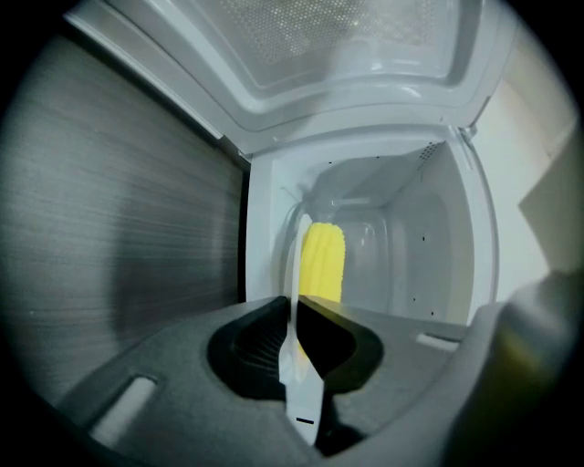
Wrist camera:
> Depth of point (351, 233) from the viewer? Report lengths in millimeters. Leave out the unit.
351
> please estimate depth for the white plate @ (293, 297)
Report lengths in millimeters. Leave out the unit.
99
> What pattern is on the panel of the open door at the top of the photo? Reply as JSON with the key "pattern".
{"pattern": "mesh of small dots"}
> Which lies at a shorter distance from the camera: point (372, 308) or the yellow corn cob @ (324, 259)?
yellow corn cob @ (324, 259)
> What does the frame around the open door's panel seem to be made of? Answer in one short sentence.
It seems to be made of smooth, pale plastic.
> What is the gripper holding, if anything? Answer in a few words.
a thin white object, likely a plate seen edge-on
> Quick one: depth of point (333, 169)? Report lengths in millimeters. Leave out the unit.
188
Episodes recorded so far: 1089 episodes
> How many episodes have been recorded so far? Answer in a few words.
1089 episodes
